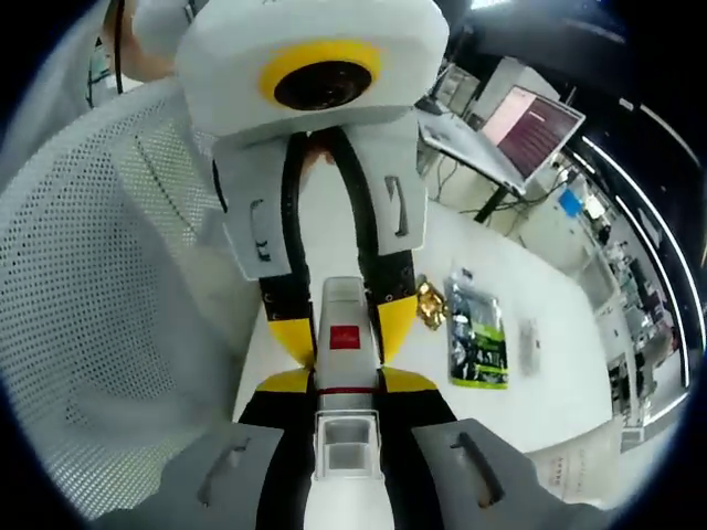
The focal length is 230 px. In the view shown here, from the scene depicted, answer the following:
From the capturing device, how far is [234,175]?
8.1cm

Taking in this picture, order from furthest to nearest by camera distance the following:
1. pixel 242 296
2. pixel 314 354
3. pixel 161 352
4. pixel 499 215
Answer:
pixel 499 215
pixel 242 296
pixel 161 352
pixel 314 354

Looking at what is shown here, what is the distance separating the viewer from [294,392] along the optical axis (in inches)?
3.21

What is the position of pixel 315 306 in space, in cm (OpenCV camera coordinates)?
(-3.5, 4.1, 23.8)

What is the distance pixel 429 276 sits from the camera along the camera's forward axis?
319mm

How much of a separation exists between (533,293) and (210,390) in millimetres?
601

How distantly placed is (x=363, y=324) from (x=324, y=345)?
24 millimetres

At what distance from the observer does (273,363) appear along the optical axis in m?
0.188

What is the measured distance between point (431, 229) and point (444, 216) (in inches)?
3.02

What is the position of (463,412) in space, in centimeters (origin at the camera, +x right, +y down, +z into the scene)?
(13.3, 16.9, 21.0)

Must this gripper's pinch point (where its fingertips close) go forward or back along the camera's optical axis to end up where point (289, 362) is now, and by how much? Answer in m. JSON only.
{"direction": "forward", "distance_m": 0.066}

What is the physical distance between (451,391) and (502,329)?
0.507 feet

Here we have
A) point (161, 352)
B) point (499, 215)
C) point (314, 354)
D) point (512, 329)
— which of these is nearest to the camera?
point (314, 354)

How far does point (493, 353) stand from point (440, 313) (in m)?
0.108

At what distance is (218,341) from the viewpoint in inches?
7.18

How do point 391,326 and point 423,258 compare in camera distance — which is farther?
point 423,258

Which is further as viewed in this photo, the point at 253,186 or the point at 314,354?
the point at 314,354

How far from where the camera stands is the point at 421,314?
10.76 inches

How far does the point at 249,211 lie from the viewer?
89mm

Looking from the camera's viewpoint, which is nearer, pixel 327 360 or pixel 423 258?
pixel 327 360

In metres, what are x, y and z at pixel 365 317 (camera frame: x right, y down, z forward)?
(0.009, 0.028, 0.127)

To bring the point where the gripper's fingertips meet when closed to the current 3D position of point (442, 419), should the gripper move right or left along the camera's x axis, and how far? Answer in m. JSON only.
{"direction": "right", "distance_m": 0.019}

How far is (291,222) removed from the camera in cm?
9.7

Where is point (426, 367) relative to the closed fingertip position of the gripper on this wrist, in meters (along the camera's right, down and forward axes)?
(0.075, 0.056, 0.106)

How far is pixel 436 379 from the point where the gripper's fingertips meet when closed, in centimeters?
15.1

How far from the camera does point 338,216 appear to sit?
33.1 centimetres

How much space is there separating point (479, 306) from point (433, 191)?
1.753m
